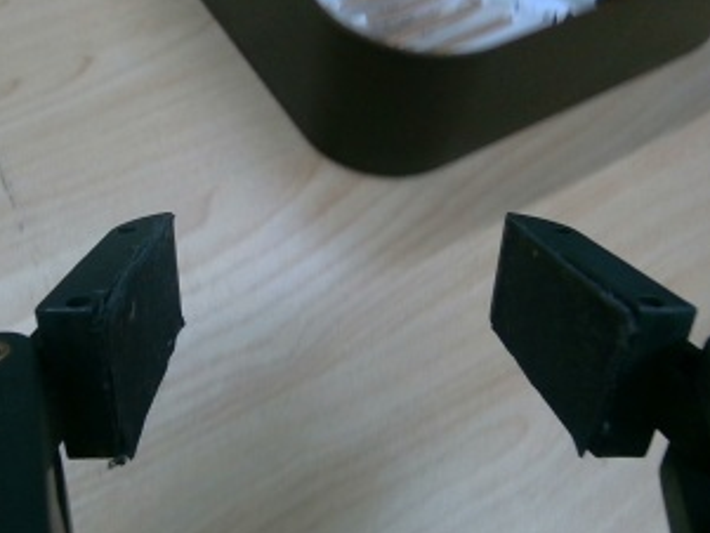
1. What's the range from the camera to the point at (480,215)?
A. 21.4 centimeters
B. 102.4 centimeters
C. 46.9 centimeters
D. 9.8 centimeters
A. 21.4 centimeters
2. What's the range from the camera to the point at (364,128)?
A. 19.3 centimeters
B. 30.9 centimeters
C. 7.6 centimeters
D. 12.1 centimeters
A. 19.3 centimeters
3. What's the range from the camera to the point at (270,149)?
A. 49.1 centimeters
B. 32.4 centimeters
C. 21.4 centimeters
C. 21.4 centimeters
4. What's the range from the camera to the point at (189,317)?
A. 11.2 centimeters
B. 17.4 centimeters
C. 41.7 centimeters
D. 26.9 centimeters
B. 17.4 centimeters
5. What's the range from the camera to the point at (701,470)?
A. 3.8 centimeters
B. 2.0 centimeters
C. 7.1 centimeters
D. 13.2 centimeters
C. 7.1 centimeters
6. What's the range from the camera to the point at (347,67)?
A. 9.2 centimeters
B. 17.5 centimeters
B. 17.5 centimeters
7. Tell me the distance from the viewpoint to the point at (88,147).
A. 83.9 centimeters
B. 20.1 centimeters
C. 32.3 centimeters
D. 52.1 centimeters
B. 20.1 centimeters
